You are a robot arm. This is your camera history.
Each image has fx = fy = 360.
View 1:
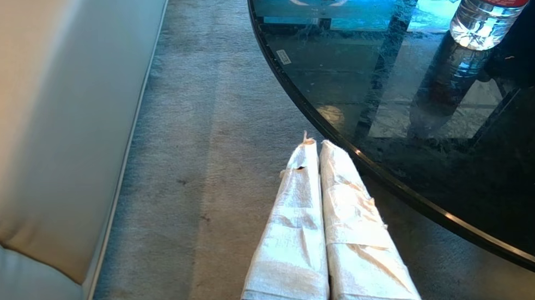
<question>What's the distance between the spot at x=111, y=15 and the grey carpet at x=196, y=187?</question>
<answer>My estimate is 0.382 metres.</answer>
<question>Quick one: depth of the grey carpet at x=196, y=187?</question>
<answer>Roughly 0.809 metres.</answer>
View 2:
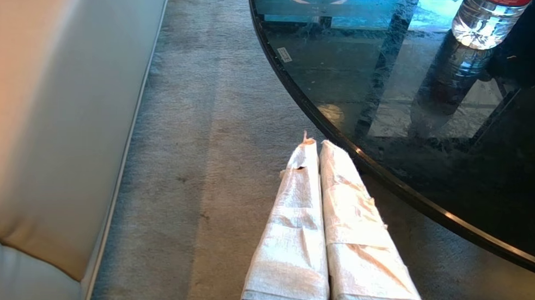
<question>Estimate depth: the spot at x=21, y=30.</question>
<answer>It's roughly 0.450 metres from the lens.</answer>
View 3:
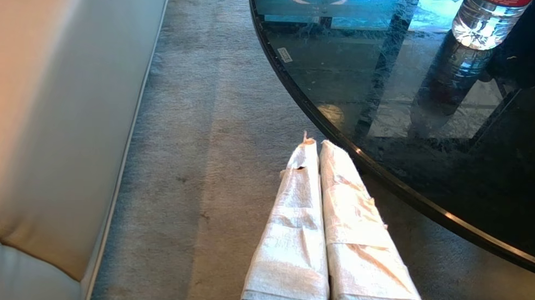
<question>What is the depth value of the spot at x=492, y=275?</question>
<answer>The depth is 0.682 metres.</answer>
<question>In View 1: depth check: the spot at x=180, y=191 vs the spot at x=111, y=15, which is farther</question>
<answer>The spot at x=180, y=191 is farther.</answer>
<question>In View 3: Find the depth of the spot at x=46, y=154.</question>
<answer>It's 0.424 metres away.</answer>
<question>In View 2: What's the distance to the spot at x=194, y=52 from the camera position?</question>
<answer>The spot at x=194, y=52 sits about 1.057 metres away.</answer>
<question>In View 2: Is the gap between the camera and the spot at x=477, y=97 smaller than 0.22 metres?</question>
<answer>No</answer>
